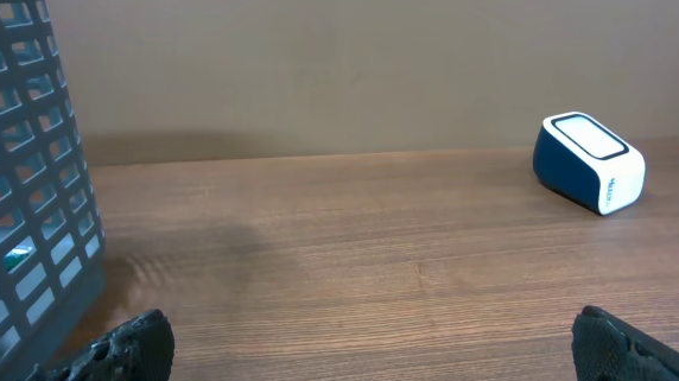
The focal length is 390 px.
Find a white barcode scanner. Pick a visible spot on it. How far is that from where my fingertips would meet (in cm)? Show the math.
Where the fingertips would meet: pixel (370, 330), depth ~ 9.5 cm
White barcode scanner: pixel (588, 163), depth ~ 45.0 cm
Ahead = object depth - fingertip depth = 45.0 - 9.5 = 35.5 cm
Right of the fingertips ~ 25.2 cm
Down from the fingertips ~ -7.0 cm
Straight-line distance = sqrt(ahead**2 + right**2 + down**2) = sqrt(35.5**2 + 25.2**2 + (-7.0)**2) = 44.1 cm
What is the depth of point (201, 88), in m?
0.577
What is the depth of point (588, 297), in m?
0.345
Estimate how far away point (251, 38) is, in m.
0.548
